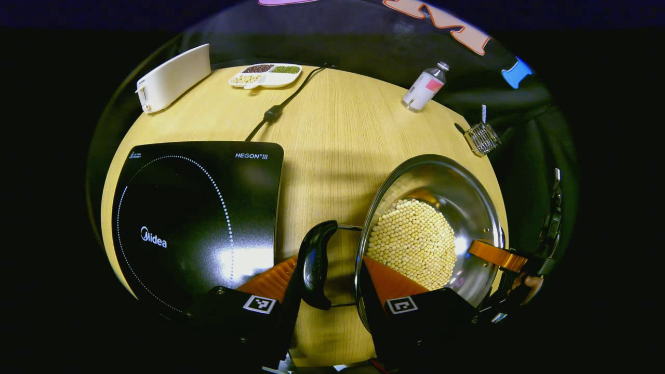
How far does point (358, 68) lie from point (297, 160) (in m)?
0.45

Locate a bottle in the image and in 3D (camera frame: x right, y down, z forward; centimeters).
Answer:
[423,88], at (22.3, -27.9, 28.5)

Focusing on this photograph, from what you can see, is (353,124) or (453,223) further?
(353,124)

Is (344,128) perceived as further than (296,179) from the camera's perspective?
Yes

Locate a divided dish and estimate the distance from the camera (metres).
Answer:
[265,75], 0.267 metres

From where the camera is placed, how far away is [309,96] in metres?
0.29

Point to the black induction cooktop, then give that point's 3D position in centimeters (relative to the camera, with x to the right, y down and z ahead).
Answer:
[192, 208], at (-12.8, 1.9, 11.3)

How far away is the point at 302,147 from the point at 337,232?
0.14m

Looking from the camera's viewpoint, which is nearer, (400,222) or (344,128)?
(400,222)

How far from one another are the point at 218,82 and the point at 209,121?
0.19 m

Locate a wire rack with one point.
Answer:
(482, 137)

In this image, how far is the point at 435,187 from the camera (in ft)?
0.66

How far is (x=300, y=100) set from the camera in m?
0.28

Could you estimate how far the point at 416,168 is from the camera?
165 mm

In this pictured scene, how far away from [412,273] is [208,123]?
397mm

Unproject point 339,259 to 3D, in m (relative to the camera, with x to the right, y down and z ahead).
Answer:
(0.009, 0.090, 0.173)

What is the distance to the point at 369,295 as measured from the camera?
8.1 centimetres

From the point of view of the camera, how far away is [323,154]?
0.760 ft

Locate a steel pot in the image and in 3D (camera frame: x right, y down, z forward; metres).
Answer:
(441, 182), at (0.152, -0.012, 0.193)

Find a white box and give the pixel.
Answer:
(171, 77)

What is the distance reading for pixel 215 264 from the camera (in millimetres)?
103

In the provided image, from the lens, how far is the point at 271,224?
13.0cm

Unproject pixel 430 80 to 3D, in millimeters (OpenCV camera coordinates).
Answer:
(231, -291, 254)
